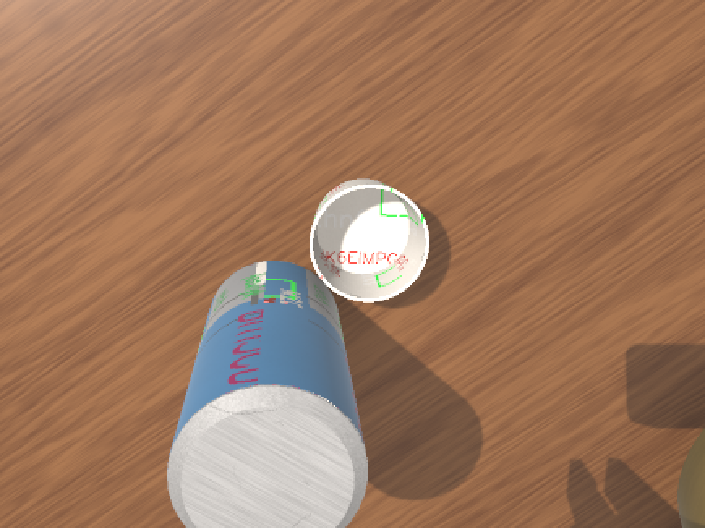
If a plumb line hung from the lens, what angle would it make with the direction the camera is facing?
16 degrees

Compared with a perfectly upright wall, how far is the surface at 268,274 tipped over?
0 degrees

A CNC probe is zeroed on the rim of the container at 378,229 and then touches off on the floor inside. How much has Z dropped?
0.027 metres

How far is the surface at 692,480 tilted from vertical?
16 degrees

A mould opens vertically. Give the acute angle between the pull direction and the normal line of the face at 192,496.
1 degree

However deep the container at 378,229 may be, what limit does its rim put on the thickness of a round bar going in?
0.043 metres

